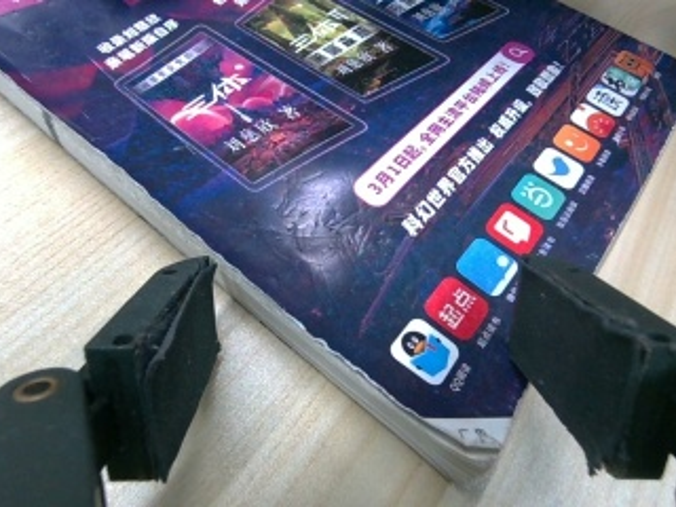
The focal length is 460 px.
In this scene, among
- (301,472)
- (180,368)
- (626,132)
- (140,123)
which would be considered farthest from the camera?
(626,132)

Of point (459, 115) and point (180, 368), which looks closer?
point (180, 368)

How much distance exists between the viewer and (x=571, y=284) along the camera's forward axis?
3.08 inches

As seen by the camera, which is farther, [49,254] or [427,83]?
[427,83]

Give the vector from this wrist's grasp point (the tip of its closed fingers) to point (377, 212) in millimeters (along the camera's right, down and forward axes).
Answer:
(3, -18, -1)

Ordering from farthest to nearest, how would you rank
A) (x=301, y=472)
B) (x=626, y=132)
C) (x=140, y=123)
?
1. (x=626, y=132)
2. (x=140, y=123)
3. (x=301, y=472)

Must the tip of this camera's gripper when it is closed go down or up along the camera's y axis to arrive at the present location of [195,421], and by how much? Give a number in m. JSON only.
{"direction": "down", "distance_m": 0.028}

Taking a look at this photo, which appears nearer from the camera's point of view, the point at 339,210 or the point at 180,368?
the point at 180,368

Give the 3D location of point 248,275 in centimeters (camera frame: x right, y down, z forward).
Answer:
(-2.0, 0.5, 10.0)

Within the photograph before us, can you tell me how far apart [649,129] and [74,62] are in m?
0.178

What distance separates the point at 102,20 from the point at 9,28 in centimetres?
2.7

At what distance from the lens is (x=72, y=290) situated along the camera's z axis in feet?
0.355

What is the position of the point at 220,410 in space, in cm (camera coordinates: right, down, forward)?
(-2.5, 3.4, 9.9)

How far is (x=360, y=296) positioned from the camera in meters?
0.102

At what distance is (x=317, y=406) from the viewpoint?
10.2cm

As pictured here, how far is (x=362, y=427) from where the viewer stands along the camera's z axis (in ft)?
0.330

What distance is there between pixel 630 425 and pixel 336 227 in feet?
0.223

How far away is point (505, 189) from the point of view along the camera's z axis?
123 mm

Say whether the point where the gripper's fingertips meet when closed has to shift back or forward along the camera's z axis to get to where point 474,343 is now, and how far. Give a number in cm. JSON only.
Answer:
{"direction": "back", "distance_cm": 1.8}

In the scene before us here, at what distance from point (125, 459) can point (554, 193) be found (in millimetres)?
118

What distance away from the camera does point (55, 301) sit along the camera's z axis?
106mm

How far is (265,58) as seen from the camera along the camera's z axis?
0.131 metres

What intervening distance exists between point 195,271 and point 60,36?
0.101m

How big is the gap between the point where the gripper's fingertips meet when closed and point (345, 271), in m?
0.012

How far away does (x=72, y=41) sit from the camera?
13.2cm

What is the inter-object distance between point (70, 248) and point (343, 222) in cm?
6.9

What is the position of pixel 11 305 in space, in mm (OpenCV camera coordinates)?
(-76, 12, 104)
